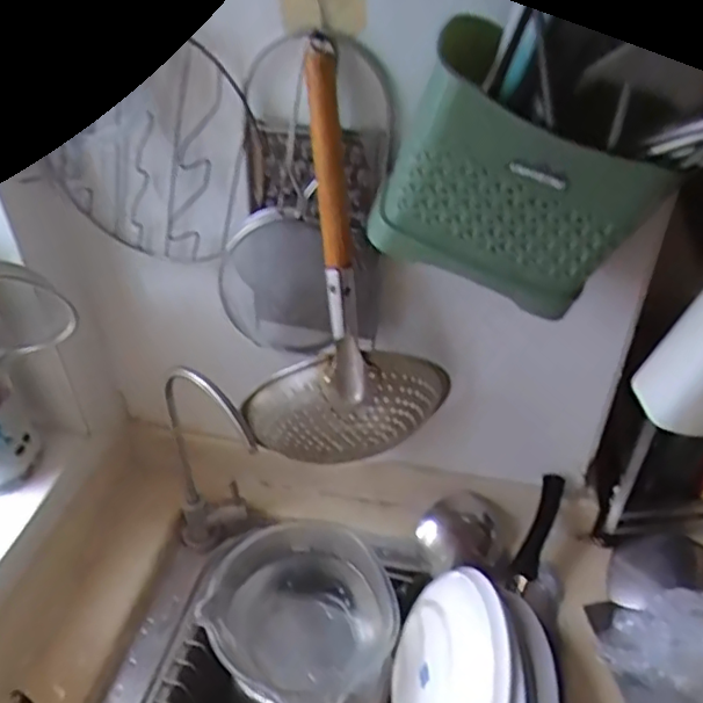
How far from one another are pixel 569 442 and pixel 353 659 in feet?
0.91

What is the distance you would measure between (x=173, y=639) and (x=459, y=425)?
335 mm

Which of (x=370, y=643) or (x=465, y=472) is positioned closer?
(x=370, y=643)

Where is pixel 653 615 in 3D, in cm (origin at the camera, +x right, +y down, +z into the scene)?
(25.4, 22.1, 56.6)

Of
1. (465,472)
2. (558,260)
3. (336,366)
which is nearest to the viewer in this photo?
(558,260)

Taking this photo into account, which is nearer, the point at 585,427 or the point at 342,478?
the point at 585,427

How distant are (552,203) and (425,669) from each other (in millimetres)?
400

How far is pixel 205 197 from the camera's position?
20.87 inches

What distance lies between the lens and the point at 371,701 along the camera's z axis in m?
0.60

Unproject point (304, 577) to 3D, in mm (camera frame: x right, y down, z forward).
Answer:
(-46, 221, 660)

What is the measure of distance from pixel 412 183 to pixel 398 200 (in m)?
0.02

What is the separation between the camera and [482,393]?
626mm

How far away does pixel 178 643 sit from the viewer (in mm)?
625

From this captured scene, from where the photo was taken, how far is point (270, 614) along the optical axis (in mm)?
660

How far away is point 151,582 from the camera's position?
66.8 centimetres

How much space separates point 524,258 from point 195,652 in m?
0.46

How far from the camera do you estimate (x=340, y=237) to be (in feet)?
1.53

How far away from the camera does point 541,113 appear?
349 millimetres

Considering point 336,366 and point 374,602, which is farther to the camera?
point 374,602

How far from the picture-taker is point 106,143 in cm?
52.3

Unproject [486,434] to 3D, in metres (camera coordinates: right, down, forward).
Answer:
(0.130, 0.080, 0.647)

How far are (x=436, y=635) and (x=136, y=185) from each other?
443 millimetres

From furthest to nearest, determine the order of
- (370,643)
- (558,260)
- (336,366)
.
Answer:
(370,643), (336,366), (558,260)
